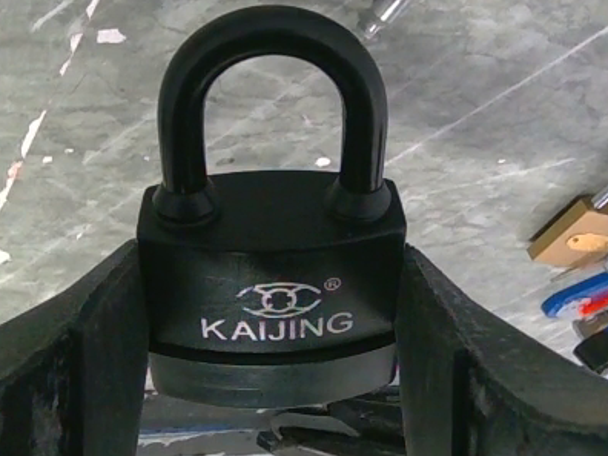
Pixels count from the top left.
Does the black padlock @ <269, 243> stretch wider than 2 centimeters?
yes
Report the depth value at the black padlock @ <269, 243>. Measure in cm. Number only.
12.7
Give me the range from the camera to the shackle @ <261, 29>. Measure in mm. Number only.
114
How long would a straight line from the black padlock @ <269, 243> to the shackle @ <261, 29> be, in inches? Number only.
1.6
